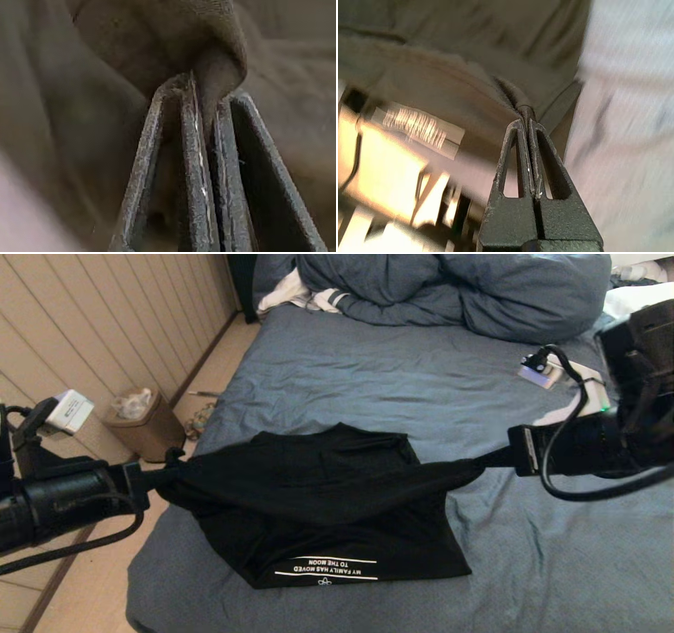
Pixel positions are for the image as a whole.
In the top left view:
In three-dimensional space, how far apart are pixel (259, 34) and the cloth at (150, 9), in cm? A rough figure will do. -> It comes to 19 cm.
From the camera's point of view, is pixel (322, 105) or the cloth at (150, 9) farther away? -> Pixel (322, 105), it's more distant.
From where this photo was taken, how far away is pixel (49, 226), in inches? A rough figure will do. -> Its depth is about 10 in.
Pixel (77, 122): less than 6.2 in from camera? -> no
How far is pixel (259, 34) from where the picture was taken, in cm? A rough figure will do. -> About 31 cm.
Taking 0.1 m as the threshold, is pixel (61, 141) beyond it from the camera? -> yes
